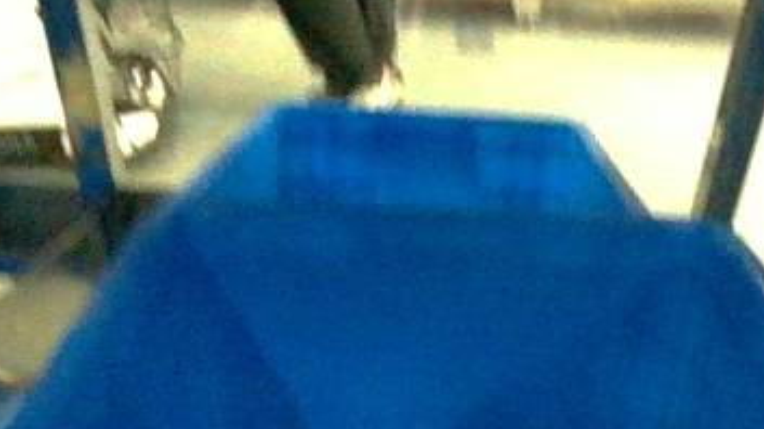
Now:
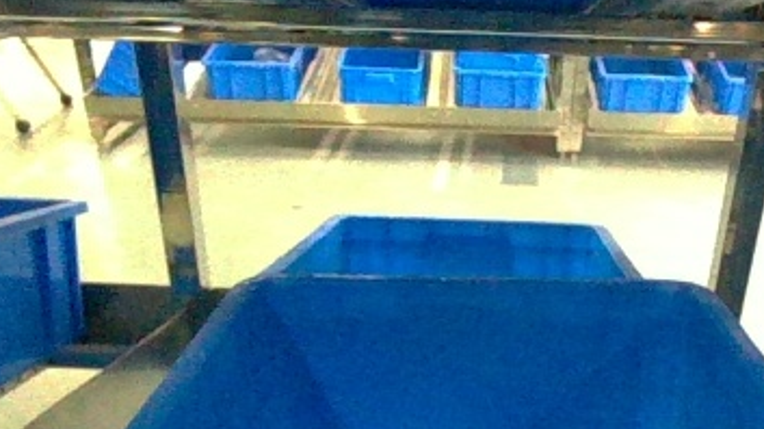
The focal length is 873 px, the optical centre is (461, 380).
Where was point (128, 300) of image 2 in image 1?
[29, 198]
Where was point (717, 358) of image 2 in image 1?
[742, 315]
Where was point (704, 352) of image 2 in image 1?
[726, 311]
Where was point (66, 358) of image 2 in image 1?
out of view
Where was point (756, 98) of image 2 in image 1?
out of view
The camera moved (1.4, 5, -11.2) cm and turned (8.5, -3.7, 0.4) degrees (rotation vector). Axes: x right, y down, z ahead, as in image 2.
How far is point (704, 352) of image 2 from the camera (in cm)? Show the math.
Match in image 1: (726, 311)
Lens distortion: small
With the camera's turn undone = (726, 311) rotated by (-8.5, 3.7, -0.4) degrees = (789, 439)
Disparity in y = 439 - 352 = 87 px
Pixels from centre = 439 - 380 = 59 px
Depth = (focal length × move down - pixels from centre × move ahead) / disparity = (873 × 5 - 59 × (-11.2)) / 87 = (4365 - (-660.8)) / 87 = 5025.8 / 87 = 57.8 cm
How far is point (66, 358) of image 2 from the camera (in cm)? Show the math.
Match in image 1: out of view, so can't triangulate
Estimated depth ≈ 103.6 cm
